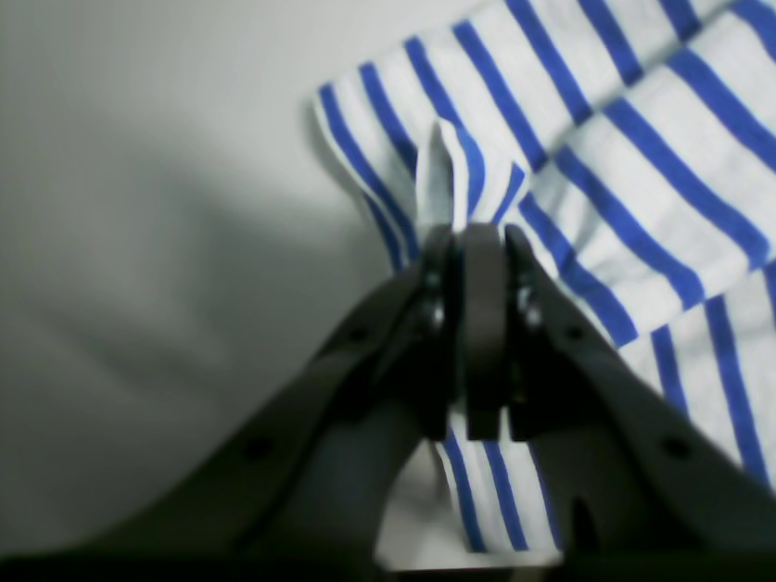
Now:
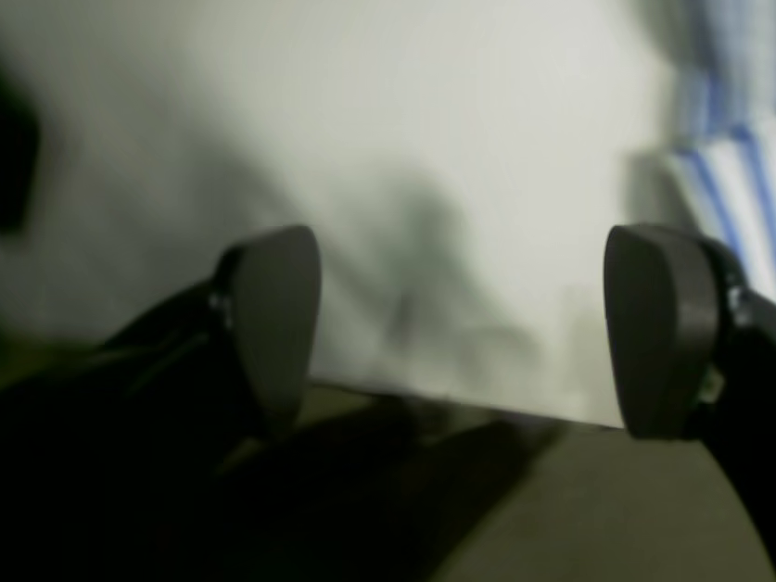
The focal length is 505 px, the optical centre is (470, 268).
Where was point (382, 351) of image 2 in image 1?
hidden
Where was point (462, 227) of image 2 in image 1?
hidden
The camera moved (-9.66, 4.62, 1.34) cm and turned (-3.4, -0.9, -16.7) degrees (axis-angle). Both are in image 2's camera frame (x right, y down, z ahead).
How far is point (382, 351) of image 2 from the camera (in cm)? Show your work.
Same point in image 1: hidden, so can't triangulate
Depth by eye ≈ 27.2 cm
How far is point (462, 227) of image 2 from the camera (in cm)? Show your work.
Same point in image 1: hidden, so can't triangulate
Depth by eye ≈ 23.8 cm
